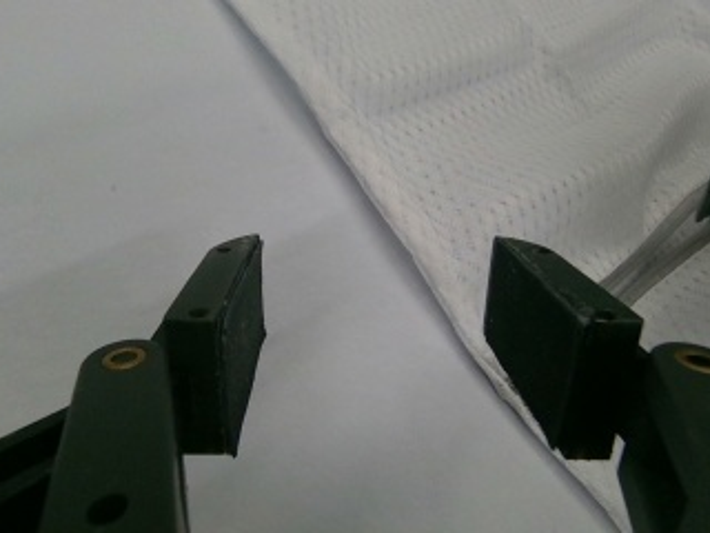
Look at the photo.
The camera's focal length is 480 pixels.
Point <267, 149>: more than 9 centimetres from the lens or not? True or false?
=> True
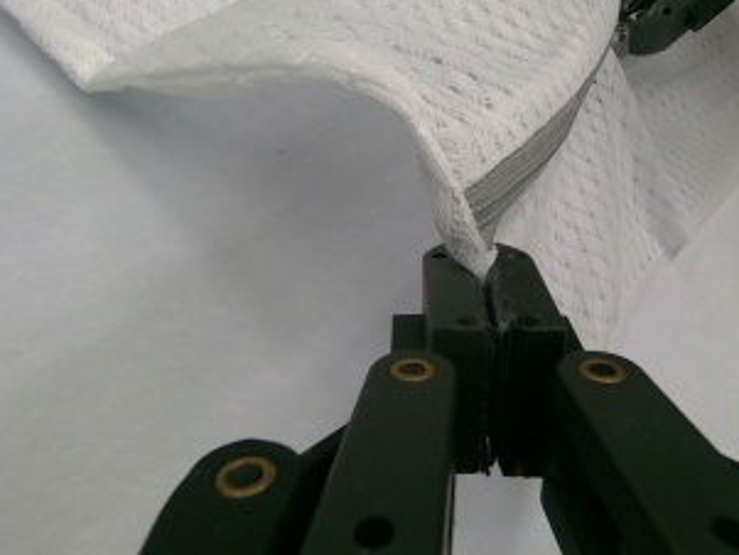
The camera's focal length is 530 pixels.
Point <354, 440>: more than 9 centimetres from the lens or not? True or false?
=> False
